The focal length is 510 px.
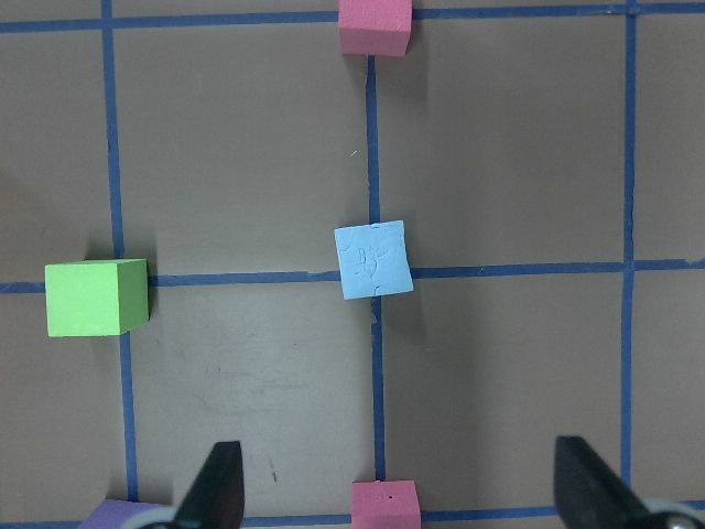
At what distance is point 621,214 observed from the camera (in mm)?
481

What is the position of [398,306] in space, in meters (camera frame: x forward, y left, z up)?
(0.485, -0.039, -0.041)

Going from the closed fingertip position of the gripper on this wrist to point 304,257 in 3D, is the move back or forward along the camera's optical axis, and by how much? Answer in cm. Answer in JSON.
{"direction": "forward", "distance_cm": 32.1}

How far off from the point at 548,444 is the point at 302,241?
30.8 centimetres

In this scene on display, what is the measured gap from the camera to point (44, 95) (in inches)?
18.44

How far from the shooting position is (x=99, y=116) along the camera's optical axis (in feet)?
1.542

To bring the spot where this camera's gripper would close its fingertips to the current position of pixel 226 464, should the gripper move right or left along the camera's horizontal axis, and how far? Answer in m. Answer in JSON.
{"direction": "left", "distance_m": 0.045}

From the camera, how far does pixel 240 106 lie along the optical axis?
471mm

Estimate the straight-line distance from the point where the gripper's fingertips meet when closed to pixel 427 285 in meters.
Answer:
0.331

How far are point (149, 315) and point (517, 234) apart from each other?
0.356 meters

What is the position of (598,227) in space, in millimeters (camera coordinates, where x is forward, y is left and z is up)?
(482, -228, 34)

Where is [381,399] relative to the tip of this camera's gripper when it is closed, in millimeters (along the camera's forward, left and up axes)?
(329, -12, -72)

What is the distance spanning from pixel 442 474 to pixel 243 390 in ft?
0.683

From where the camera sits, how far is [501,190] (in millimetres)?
479

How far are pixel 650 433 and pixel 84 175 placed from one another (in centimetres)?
59.4

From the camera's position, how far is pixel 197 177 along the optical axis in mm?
475

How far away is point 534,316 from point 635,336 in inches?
3.90

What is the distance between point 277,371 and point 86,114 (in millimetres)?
298

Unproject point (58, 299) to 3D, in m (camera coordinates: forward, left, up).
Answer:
(0.419, 0.246, -0.029)

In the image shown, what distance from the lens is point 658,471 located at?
0.497 meters

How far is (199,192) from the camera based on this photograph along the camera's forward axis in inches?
18.74

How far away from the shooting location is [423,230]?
481 millimetres
